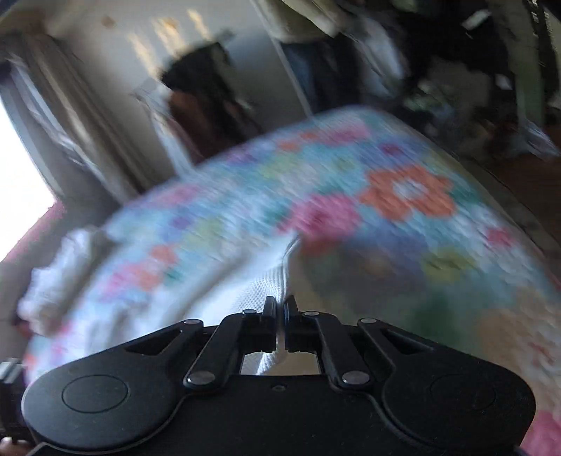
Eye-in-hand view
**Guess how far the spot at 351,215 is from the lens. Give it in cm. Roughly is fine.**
Estimated at 41 cm.

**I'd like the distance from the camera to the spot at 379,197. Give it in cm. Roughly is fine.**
40 cm or so.

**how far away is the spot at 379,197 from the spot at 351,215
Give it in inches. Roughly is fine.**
approx 2 in

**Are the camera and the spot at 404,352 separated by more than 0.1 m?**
no

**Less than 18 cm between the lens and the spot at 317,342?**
yes

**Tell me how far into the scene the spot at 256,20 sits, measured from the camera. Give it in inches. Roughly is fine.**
The camera is 38 in from the spot at 256,20.

